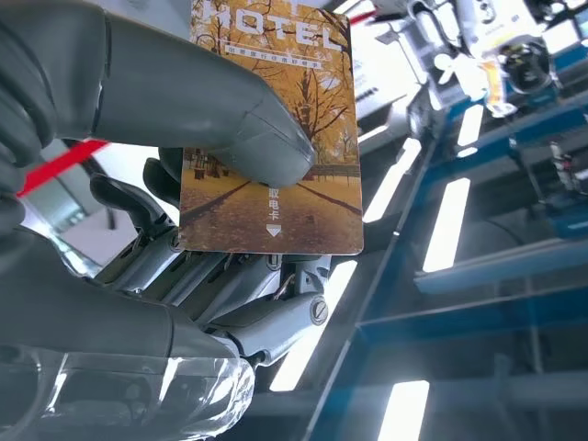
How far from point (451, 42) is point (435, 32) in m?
0.10

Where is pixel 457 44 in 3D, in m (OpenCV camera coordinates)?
(0.814, -0.875, 2.010)

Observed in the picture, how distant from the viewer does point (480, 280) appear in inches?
102.65

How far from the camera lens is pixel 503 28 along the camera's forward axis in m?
1.80

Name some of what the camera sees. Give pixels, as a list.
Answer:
- card [293, 220]

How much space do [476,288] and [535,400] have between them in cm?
77.5

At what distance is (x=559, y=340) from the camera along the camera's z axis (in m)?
2.15

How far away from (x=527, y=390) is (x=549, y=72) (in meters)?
1.58

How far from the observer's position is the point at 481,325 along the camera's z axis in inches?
95.23

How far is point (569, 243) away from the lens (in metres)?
2.30

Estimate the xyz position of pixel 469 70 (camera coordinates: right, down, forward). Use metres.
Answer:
(0.897, -0.771, 2.076)

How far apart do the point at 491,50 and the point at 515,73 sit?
23.6 centimetres

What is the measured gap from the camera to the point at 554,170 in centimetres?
226.3

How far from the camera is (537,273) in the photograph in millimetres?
2425

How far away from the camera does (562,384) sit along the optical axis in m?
1.97
